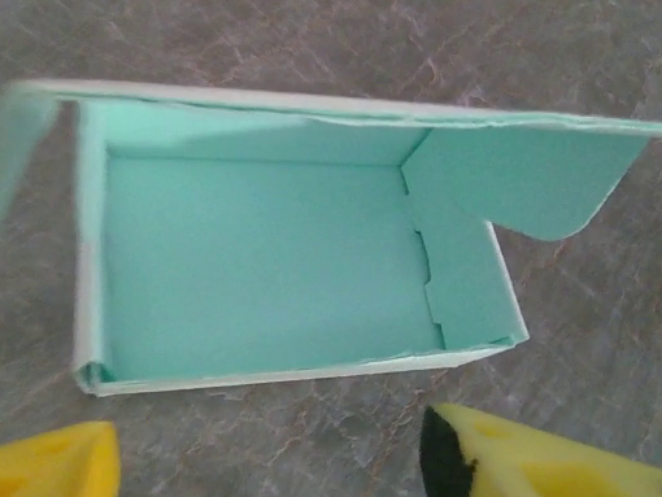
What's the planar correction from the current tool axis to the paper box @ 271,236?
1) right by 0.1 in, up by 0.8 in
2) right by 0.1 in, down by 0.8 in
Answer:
2)
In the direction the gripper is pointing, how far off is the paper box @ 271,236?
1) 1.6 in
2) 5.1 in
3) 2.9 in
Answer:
2)
